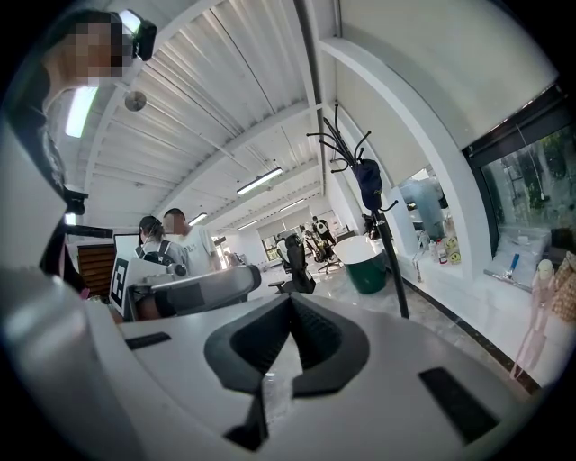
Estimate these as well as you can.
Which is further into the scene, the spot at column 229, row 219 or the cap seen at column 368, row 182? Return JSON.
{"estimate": "spot at column 229, row 219"}

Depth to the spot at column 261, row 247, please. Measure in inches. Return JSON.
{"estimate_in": 173.7}

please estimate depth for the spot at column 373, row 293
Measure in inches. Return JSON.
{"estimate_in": 61.3}

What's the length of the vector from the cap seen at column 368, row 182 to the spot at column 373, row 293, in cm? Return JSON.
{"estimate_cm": 163.8}

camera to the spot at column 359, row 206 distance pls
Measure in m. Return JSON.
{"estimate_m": 2.972}

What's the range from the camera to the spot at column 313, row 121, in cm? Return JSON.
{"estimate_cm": 188.7}

